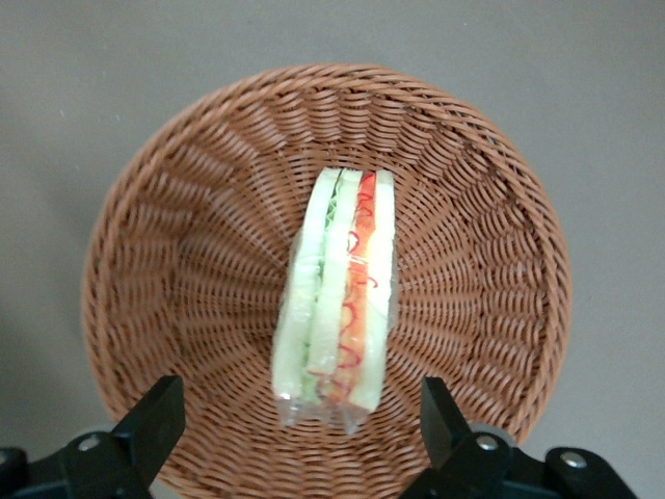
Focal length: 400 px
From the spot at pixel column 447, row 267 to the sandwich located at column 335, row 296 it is twelve centimetres.
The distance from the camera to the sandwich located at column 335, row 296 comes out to nineteen centimetres.
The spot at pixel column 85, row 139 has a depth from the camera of twenty-seven centimetres.
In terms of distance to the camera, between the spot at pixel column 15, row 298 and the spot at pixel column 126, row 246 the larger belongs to the spot at pixel column 15, row 298.
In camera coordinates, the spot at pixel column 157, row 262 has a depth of twenty-six centimetres.
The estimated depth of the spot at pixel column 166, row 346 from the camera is twenty-seven centimetres.
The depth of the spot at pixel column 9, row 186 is twenty-seven centimetres.
